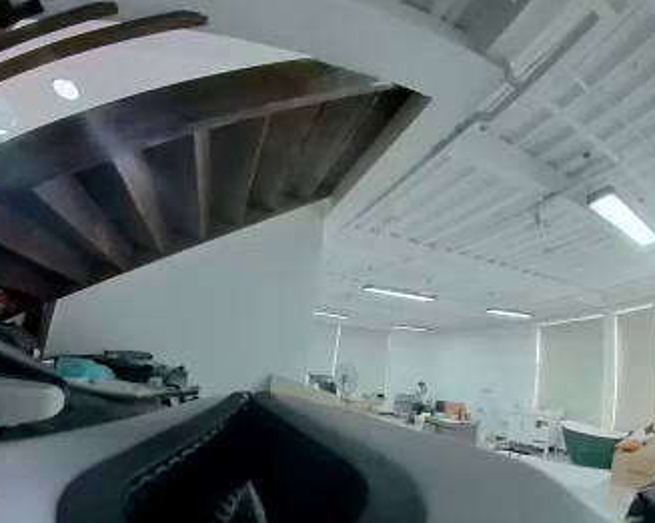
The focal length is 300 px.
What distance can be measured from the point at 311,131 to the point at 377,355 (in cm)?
569.2

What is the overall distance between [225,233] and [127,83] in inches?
50.87

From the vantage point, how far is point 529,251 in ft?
10.671

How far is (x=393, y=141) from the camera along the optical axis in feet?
4.990

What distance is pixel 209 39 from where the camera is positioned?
892 mm

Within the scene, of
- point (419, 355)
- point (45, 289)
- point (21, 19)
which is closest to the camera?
point (21, 19)

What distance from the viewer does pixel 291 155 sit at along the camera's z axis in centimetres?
147.0

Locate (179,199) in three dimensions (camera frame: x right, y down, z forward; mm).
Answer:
(-728, -310, 1359)

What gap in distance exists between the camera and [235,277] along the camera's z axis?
78.14 inches

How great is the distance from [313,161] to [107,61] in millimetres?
1218

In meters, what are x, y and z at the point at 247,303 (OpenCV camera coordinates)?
(-0.536, 0.292, 1.998)

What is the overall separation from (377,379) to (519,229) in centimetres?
438.6

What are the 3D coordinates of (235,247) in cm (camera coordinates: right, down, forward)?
(-63.0, -9.5, 201.6)

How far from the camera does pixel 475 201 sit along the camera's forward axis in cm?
243.2

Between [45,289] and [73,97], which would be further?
[45,289]

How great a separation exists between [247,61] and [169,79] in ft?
0.956

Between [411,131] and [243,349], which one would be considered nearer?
[411,131]

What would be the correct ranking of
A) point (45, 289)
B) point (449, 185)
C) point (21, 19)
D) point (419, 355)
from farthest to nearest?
point (419, 355), point (449, 185), point (45, 289), point (21, 19)

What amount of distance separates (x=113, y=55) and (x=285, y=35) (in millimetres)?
621

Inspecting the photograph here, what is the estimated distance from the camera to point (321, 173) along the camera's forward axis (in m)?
1.875

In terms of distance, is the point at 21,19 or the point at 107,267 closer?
the point at 21,19

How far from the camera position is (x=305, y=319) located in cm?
218.4

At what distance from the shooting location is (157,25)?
0.755 m
